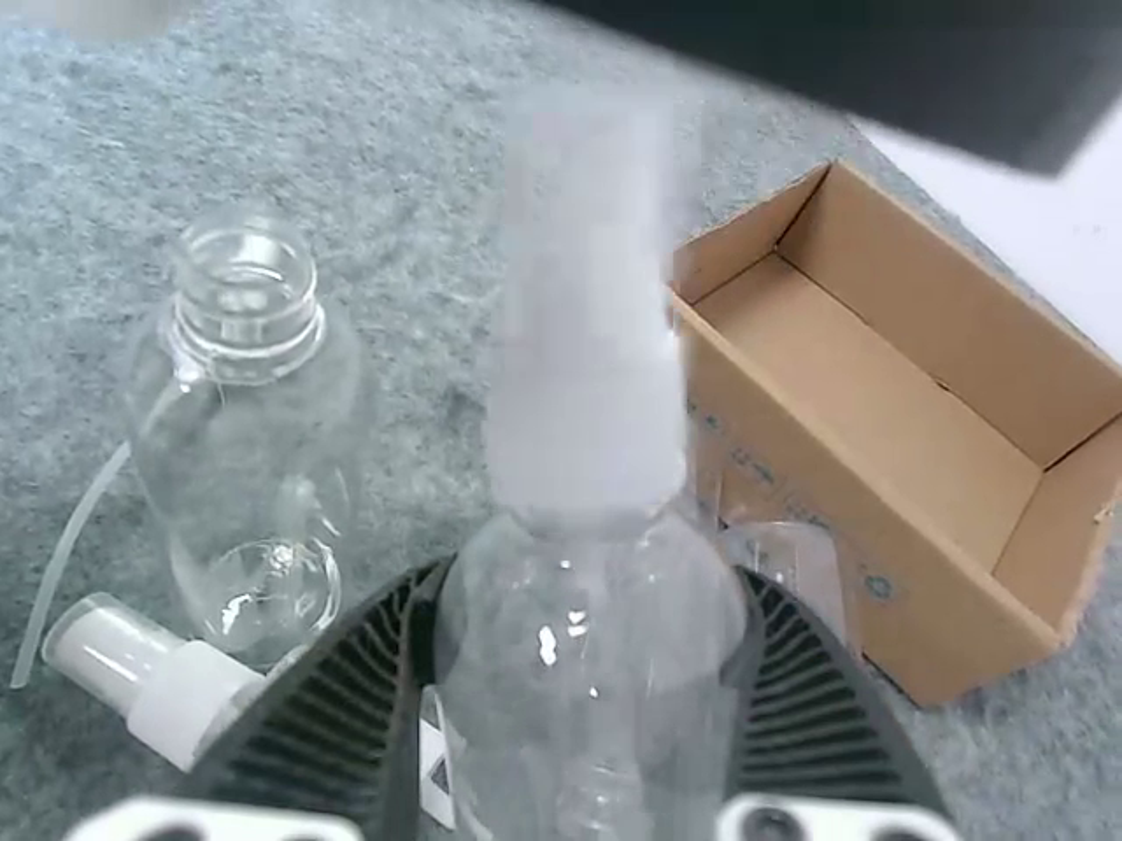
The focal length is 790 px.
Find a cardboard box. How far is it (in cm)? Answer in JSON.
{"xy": [896, 421], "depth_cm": 30.4}
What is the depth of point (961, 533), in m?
0.282
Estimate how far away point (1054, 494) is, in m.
0.283
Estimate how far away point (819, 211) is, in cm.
32.5
